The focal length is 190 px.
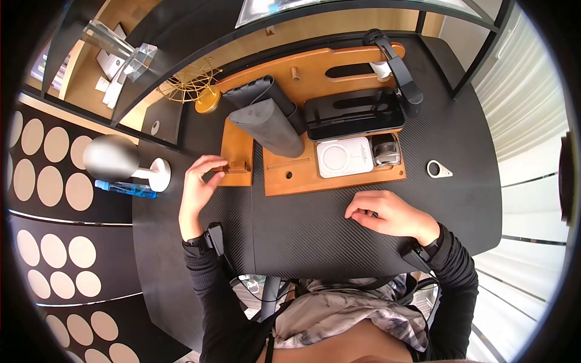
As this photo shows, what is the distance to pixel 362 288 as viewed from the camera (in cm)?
36.9

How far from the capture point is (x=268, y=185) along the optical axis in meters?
0.360

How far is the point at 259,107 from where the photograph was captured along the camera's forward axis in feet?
0.669

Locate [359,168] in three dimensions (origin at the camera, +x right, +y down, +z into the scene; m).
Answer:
(0.114, -0.019, 0.306)

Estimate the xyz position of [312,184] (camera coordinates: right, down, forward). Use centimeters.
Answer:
(3.6, 0.9, 33.4)

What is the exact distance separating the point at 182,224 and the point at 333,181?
29.8 centimetres

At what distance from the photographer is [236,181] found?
39.4 cm

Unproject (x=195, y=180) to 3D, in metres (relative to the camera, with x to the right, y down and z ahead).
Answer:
(-0.182, 0.001, 0.311)

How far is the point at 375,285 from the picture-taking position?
37.1cm

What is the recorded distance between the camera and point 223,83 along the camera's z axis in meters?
0.217

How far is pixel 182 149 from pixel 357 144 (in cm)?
48.4

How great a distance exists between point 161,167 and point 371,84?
57.5cm

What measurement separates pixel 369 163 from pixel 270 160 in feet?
0.618

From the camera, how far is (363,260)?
1.198 feet

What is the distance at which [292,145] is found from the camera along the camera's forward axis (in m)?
0.297

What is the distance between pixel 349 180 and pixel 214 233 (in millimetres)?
279

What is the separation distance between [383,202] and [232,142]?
0.340 m

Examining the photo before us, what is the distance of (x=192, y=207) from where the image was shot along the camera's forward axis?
0.308 metres
